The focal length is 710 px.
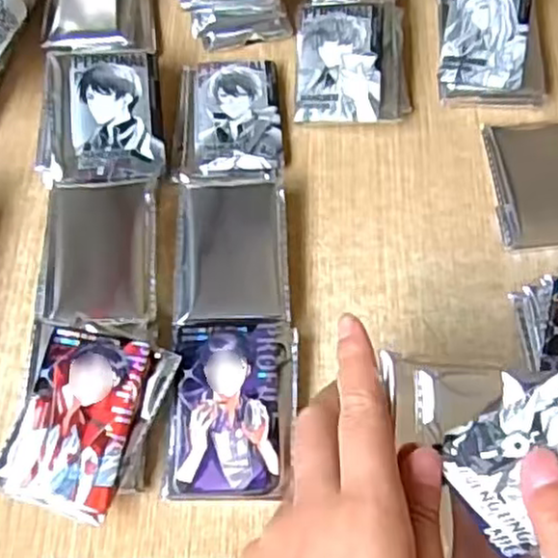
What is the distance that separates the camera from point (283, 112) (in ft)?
1.50

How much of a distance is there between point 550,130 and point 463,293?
0.13 m

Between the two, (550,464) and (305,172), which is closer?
(550,464)

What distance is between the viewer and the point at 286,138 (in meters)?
0.45

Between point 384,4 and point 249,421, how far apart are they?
285mm

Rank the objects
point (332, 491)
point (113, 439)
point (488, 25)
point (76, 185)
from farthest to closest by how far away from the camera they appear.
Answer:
point (488, 25) → point (76, 185) → point (113, 439) → point (332, 491)

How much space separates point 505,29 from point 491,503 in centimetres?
30.7

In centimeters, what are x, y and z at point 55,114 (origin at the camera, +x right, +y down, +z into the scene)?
(-13.7, -10.1, 43.3)

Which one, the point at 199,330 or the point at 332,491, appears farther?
the point at 199,330

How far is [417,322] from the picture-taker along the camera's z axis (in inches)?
15.87

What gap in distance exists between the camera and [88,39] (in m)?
0.47

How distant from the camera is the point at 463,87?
17.68 inches

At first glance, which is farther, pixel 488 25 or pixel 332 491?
pixel 488 25

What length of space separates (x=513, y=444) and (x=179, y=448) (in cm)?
16.2

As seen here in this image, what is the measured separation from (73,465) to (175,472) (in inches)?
1.95

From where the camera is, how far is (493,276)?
414mm

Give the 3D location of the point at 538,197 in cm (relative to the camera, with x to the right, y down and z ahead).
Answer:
(15.7, -5.0, 42.7)

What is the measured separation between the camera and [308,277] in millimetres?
412

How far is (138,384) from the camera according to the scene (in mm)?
356

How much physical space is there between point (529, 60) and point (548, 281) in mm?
161

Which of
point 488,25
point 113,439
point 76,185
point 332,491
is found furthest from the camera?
point 488,25

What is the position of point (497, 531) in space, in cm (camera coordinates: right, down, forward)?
(9.1, 10.4, 29.5)

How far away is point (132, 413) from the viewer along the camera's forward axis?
353 millimetres
